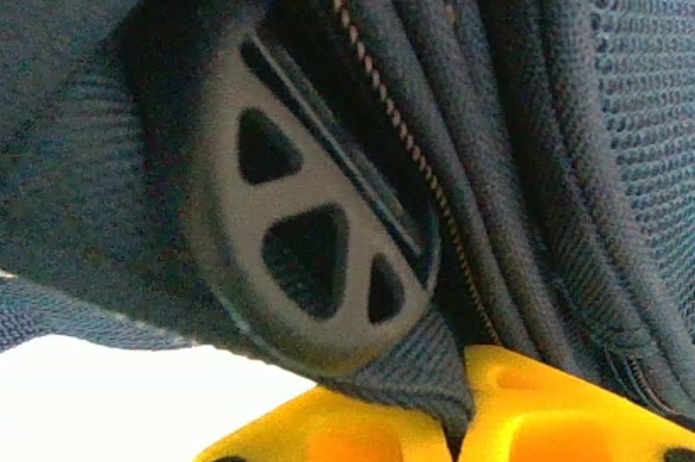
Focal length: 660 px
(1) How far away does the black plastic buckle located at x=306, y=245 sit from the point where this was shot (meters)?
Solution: around 0.057 m
